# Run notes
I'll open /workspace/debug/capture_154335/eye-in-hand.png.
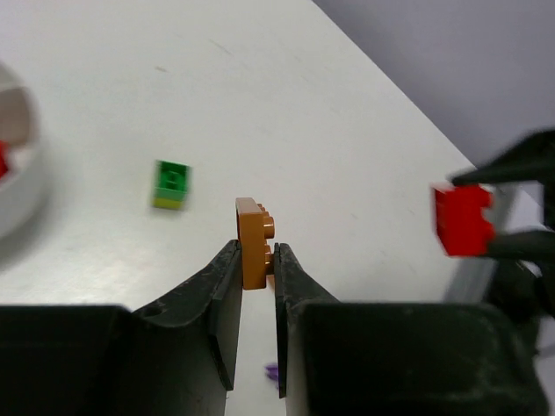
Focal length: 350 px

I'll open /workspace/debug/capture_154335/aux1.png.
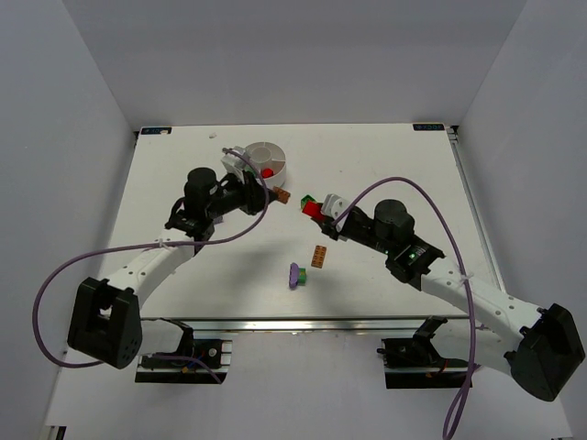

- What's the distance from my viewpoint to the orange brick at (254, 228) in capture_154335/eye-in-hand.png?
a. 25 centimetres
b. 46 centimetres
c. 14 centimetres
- c
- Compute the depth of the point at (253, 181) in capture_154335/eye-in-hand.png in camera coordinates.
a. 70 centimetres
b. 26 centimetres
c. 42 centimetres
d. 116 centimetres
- c
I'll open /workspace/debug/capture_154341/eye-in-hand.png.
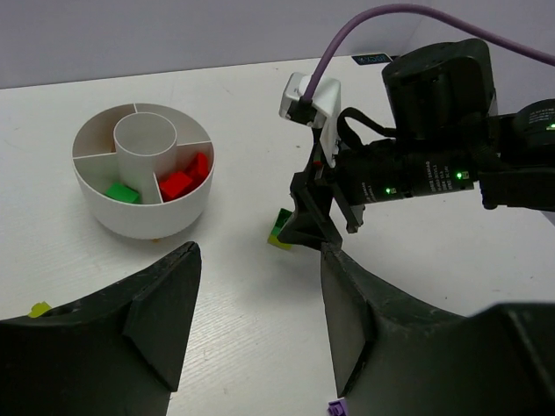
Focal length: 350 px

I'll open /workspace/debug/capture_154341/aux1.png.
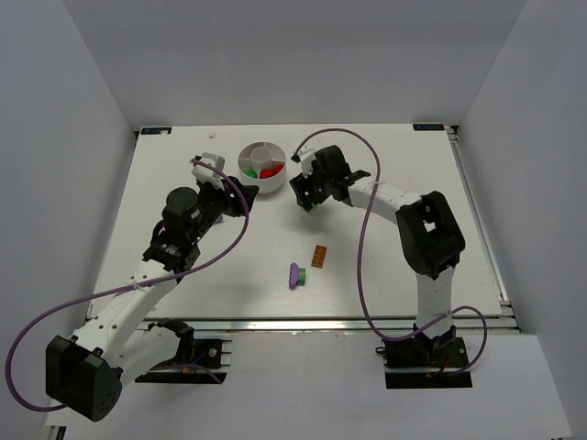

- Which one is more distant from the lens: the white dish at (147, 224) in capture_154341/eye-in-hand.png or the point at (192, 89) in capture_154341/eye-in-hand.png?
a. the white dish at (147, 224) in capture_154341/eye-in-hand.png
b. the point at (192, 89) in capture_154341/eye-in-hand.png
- b
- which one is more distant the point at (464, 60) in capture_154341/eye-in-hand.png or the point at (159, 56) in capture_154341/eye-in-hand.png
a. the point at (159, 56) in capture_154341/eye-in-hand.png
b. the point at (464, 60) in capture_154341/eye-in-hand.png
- a
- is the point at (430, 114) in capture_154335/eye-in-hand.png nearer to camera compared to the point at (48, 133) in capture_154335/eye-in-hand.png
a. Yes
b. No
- b
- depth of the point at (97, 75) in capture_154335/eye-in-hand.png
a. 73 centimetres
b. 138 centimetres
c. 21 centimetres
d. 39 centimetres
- d
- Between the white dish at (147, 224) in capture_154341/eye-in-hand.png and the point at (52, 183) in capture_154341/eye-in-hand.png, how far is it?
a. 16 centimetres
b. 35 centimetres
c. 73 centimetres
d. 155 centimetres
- a
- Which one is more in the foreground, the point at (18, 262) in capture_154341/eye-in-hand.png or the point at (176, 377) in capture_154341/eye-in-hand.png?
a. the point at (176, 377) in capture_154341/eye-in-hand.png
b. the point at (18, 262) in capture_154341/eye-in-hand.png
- a
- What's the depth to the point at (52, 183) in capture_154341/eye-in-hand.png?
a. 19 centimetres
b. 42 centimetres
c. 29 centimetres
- b
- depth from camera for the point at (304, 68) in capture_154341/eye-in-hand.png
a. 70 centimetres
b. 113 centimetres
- a
